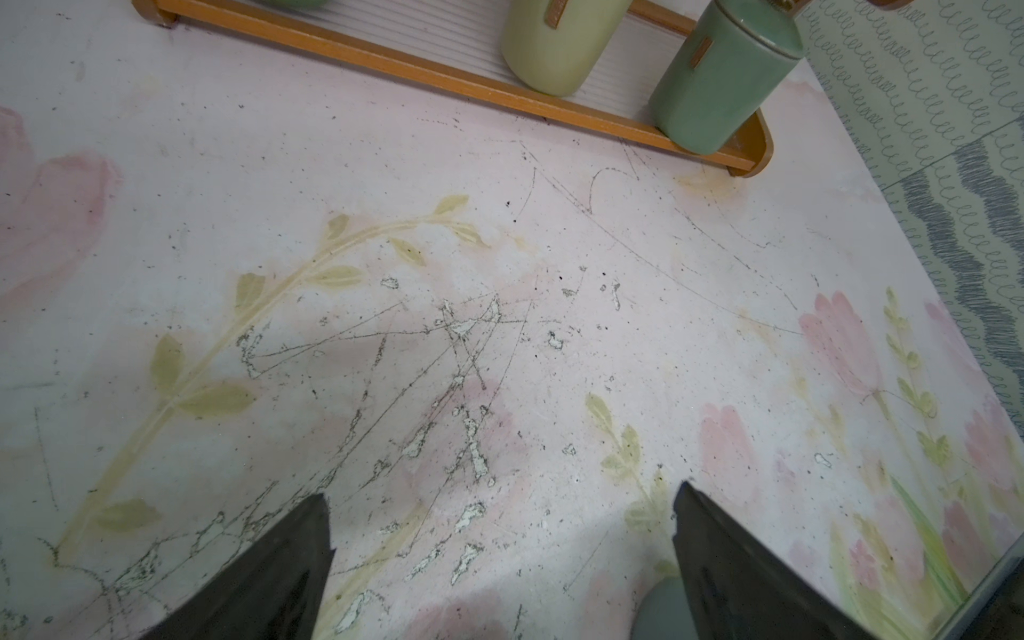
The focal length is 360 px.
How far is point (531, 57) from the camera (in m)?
0.27
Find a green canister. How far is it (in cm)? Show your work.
Pixel: (741, 49)
Edges: (686, 40), (761, 103)
Size in pixels = √((761 − 686)² + (103 − 40)²) = 98 px
True size ≈ 7.4 cm
Depth = focal length × true size ÷ size in pixels = 360 × 7.4 ÷ 98 = 27.2 cm
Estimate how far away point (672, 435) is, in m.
0.25
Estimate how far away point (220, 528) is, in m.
0.15
